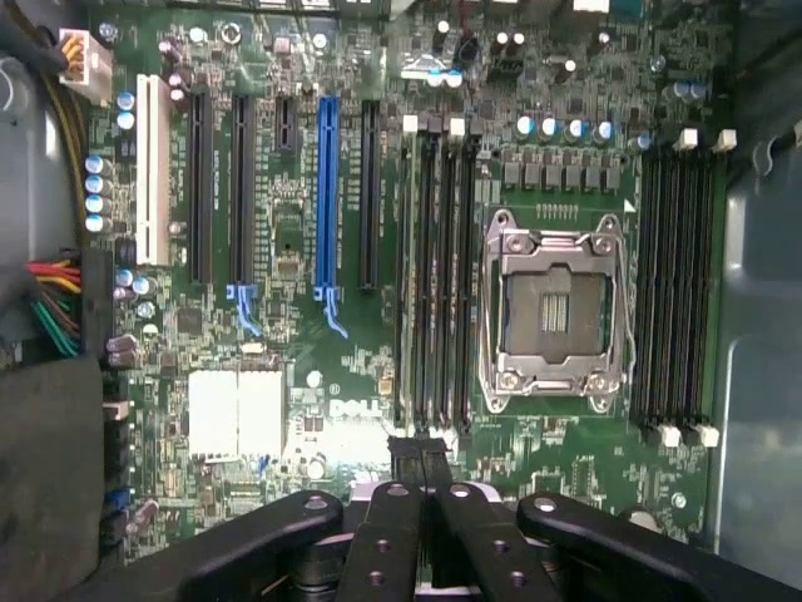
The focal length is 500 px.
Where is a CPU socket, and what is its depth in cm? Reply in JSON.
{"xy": [558, 337], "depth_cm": 25.1}
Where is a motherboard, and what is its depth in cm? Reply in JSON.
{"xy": [421, 220], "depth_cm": 24.5}
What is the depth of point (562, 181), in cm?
24.7
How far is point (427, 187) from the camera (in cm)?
24.4
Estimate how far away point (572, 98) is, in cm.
24.7
